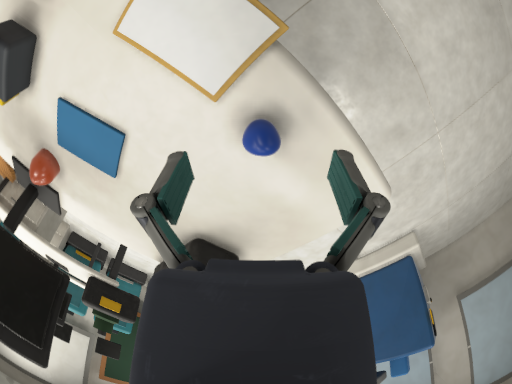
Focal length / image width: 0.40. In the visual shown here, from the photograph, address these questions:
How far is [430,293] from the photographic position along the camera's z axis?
2.147 metres

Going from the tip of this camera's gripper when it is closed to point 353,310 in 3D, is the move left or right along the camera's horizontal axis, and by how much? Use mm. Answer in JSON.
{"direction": "right", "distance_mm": 24}

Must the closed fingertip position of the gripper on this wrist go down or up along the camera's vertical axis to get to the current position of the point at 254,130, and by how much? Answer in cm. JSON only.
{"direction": "up", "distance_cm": 6.9}

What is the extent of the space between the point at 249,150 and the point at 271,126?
50mm

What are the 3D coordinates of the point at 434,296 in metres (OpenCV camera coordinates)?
(2.903, 1.700, 2.061)

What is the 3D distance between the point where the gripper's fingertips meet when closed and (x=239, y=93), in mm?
201

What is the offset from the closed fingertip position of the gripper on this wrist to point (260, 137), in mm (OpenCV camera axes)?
(4, -59, 149)

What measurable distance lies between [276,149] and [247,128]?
0.179ft

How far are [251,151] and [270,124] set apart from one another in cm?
5.0

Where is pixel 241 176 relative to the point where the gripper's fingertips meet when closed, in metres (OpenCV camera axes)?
(-0.032, -0.011, 0.271)

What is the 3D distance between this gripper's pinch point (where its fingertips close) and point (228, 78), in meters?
0.194

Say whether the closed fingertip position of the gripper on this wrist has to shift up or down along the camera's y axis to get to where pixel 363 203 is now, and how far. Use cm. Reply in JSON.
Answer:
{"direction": "down", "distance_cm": 2.6}

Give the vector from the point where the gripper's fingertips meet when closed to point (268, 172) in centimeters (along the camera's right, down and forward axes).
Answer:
(2.2, -1.9, 26.1)

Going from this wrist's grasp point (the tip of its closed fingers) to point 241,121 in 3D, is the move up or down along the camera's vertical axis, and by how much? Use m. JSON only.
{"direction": "up", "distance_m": 0.097}

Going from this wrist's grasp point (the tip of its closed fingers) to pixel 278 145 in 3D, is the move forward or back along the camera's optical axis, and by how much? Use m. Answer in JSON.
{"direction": "forward", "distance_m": 0.168}

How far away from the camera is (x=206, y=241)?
56.9cm

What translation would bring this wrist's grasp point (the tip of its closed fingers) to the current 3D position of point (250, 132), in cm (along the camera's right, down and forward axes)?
(-1.1, -6.7, 15.3)

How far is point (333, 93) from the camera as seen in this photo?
0.949 meters

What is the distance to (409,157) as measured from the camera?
1.193 metres

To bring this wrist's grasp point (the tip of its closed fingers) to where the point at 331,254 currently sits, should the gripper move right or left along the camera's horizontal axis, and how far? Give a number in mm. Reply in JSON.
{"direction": "right", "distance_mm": 30}
